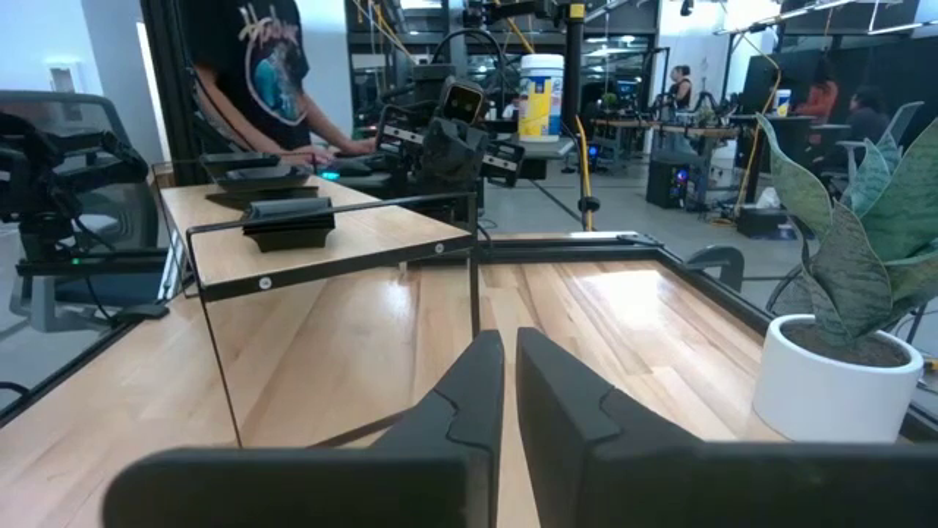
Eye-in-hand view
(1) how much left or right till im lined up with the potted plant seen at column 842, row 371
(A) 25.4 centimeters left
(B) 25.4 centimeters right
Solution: (B)
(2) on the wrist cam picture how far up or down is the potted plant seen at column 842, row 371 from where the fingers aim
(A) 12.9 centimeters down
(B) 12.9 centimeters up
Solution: (A)
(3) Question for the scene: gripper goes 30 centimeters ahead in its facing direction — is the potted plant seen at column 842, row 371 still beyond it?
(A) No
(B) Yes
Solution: (A)
